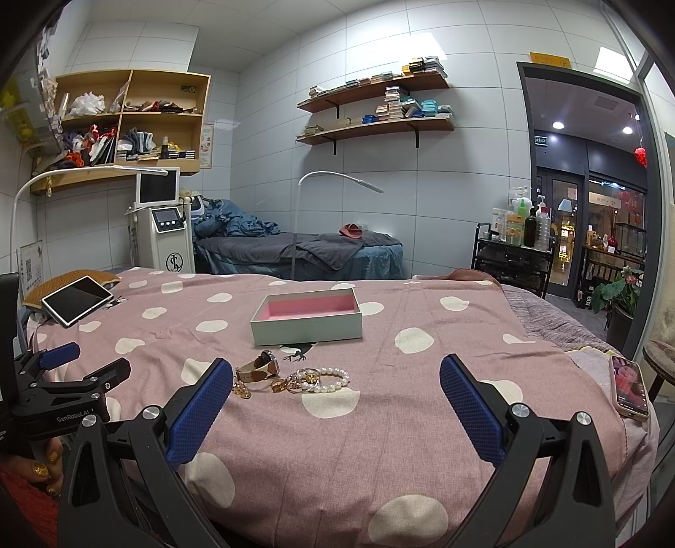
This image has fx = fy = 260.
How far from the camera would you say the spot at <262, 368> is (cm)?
Maybe 32.2cm.

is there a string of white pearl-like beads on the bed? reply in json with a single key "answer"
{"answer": "yes"}

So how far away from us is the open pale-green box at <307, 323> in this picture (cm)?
Around 44.0cm.

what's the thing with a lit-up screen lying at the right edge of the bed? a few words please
a smartphone

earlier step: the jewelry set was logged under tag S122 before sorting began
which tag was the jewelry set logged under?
the jewelry set was logged under tag S122.

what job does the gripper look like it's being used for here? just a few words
putting jewelry into a box

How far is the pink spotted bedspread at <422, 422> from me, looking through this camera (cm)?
Estimated at 23.5cm.

